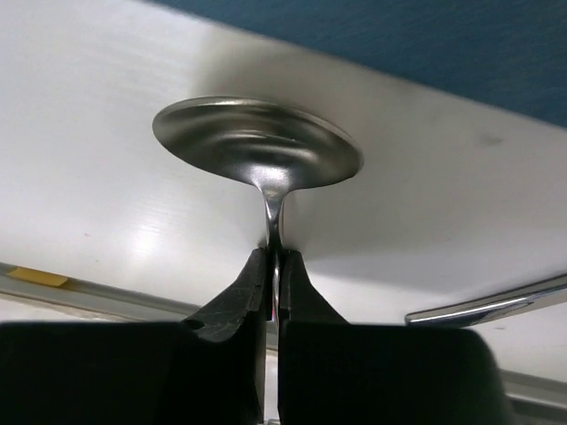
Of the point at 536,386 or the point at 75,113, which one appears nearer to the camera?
the point at 75,113

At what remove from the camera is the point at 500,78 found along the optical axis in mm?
72

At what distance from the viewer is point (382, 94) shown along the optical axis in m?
0.081

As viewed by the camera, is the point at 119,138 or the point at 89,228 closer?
the point at 119,138

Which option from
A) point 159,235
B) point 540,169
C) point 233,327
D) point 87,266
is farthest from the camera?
point 87,266

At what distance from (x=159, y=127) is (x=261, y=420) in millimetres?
79

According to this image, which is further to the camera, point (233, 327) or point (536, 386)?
point (536, 386)

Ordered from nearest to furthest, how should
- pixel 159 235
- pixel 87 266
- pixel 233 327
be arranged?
pixel 233 327
pixel 159 235
pixel 87 266

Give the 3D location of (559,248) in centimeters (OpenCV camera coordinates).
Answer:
(9.4, 1.2, 11.8)

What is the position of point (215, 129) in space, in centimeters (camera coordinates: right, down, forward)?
(-1.8, -2.2, 9.4)

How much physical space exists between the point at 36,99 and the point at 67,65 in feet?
0.062

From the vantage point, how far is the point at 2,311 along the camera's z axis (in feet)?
0.840

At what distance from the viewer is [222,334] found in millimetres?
65

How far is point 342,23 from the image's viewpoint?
68mm

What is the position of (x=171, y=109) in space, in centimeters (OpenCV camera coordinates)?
(-2.9, -2.6, 9.2)

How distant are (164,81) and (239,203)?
0.049m

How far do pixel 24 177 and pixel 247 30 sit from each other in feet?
0.357

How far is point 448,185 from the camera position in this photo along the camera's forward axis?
4.02 inches

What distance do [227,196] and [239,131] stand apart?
34 millimetres

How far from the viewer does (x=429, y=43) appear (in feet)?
0.224

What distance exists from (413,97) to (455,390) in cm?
6.8

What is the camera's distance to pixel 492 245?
0.122m

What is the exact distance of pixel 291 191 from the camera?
11.0 centimetres
